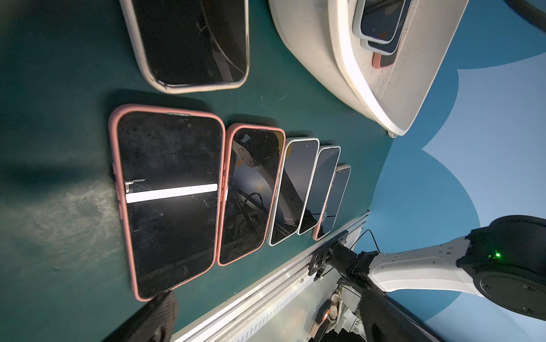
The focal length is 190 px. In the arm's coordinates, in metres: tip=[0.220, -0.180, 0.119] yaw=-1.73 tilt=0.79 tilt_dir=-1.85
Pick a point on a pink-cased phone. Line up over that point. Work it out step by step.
Pink-cased phone: pixel (124, 109)
Going straight down, the gripper lands at: (182, 203)
Offset right in the image ~ -0.015 m
Offset up in the image ~ 0.070 m
Image right, in the arm's axes = (cos(yaw), sin(yaw)) = (cos(-1.73), sin(-1.73)) = (-0.159, -0.987)
Image up, in the arm's axes = (-sin(yaw), cos(yaw)) = (0.987, -0.159)
Move = offset right * image right + offset up * image up = -0.015 * (-0.159, -0.987) + 0.070 * (0.987, -0.159) = (0.071, 0.004) m
Goal = tip + move = (0.220, -0.180) + (0.071, 0.004) = (0.291, -0.176) m
Length of the move = sqrt(0.071**2 + 0.004**2) = 0.071 m
Lined up already (within 0.02 m)? 0.071 >= 0.02, so no
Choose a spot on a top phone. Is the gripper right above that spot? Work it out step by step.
Top phone: pixel (188, 36)
Going straight down, the gripper lands at: (182, 203)
Offset right in the image ~ 0.029 m
Offset up in the image ~ 0.104 m
Image right, in the arm's axes = (cos(yaw), sin(yaw)) = (cos(-1.73), sin(-1.73)) = (-0.159, -0.987)
Image up, in the arm's axes = (-sin(yaw), cos(yaw)) = (0.987, -0.159)
Move = offset right * image right + offset up * image up = 0.029 * (-0.159, -0.987) + 0.104 * (0.987, -0.159) = (0.098, -0.045) m
Goal = tip + move = (0.220, -0.180) + (0.098, -0.045) = (0.318, -0.225) m
Length of the move = sqrt(0.098**2 + (-0.045)**2) = 0.108 m
Lined up (within 0.02 m)? 0.108 >= 0.02, so no
